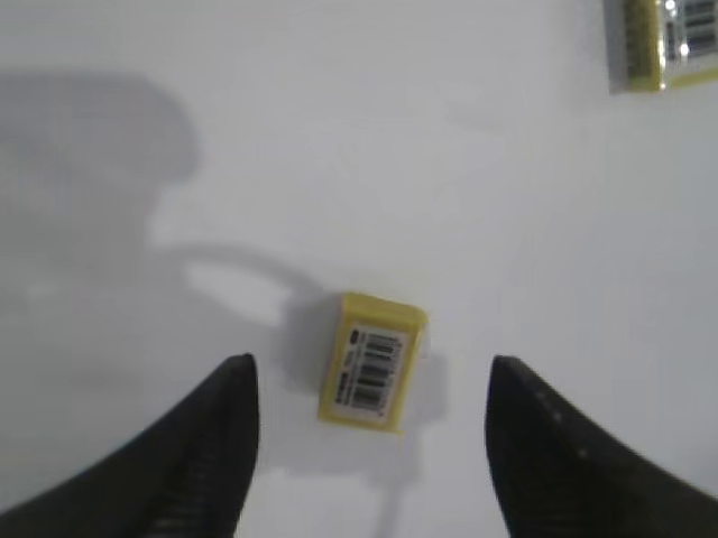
Along the viewing direction, how far away is the desk at (449, 168)? Reply in plain English.

The desk at (449, 168) has a depth from the camera of 140 mm.

Give the depth of the spot at pixel (157, 280) relative to the camera. Reply in plain English.

The spot at pixel (157, 280) appears at a camera distance of 143 mm.

Let me know the depth of the spot at pixel (232, 230). Reply in plain English.

The picture puts the spot at pixel (232, 230) at a depth of 141 mm.

depth of the spot at pixel (478, 507) relative to the yellow eraser at (370, 361), how much more
Reply in plain English.

The difference in camera distance, the spot at pixel (478, 507) minus the yellow eraser at (370, 361), is 25 mm.

Distance of the spot at pixel (232, 230) relative to the yellow eraser at (370, 361)? Reply in plain English.

The actual distance between the yellow eraser at (370, 361) and the spot at pixel (232, 230) is close to 49 mm.

What's the distance between the spot at pixel (157, 280) and the desk at (449, 168)? Reply in plain English.

The 3D distance between the spot at pixel (157, 280) and the desk at (449, 168) comes to 80 mm.

Let me check the distance from the spot at pixel (49, 339) to the spot at pixel (475, 211). Reply in plain English.

Measured point to point, the spot at pixel (49, 339) and the spot at pixel (475, 211) are 116 mm apart.

Tell me the distance between the spot at pixel (29, 324) and the spot at pixel (478, 507). Reply in plain English.

The vector from the spot at pixel (29, 324) to the spot at pixel (478, 507) has a length of 136 mm.

